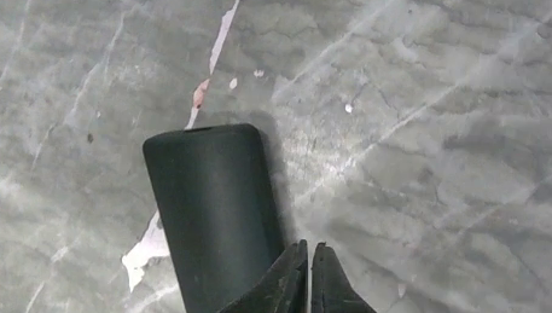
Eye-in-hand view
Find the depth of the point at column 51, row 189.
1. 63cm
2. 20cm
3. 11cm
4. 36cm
2.
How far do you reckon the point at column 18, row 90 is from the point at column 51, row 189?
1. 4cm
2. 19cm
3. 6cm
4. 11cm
1.
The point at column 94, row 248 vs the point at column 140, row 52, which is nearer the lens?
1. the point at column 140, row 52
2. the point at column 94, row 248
1.
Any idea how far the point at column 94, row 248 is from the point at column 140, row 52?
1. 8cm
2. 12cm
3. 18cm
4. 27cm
1.
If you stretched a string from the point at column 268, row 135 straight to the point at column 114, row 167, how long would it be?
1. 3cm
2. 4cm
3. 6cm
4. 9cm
3.
